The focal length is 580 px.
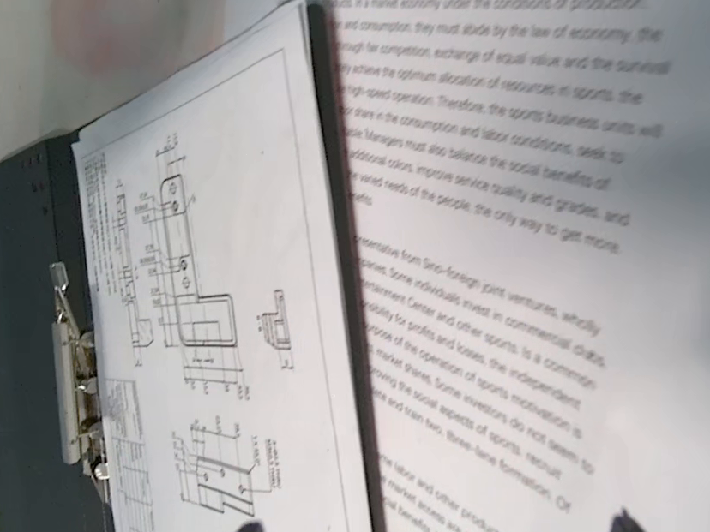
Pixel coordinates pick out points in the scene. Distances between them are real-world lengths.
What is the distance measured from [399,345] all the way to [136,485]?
21.1cm

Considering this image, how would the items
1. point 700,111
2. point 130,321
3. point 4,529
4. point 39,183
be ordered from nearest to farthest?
point 700,111 < point 130,321 < point 39,183 < point 4,529

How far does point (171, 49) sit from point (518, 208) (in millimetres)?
191

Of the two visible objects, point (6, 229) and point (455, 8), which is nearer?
point (455, 8)

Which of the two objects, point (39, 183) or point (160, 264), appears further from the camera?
point (39, 183)

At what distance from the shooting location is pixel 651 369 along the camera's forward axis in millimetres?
126

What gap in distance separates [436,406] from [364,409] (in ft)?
0.107

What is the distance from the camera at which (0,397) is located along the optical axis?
0.502 metres

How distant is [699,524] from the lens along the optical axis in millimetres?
122

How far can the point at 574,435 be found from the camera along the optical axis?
0.142m

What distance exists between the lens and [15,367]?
0.462 metres

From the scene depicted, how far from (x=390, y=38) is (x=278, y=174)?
2.60 inches

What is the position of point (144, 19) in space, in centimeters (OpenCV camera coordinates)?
(-9.9, -11.1, 28.3)

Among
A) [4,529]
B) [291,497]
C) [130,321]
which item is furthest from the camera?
[4,529]

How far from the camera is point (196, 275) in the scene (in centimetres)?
26.7

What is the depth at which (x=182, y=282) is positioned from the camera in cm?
27.6

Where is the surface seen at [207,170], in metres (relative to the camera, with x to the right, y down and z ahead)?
(-0.060, -0.038, 0.249)

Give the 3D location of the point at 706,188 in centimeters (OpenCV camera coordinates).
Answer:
(7.4, -1.5, 11.3)

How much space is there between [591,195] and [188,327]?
0.199 m

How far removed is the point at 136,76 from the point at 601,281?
0.815ft

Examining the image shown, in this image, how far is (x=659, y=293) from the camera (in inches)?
4.82

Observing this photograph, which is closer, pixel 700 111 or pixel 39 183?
pixel 700 111

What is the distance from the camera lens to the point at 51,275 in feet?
1.270
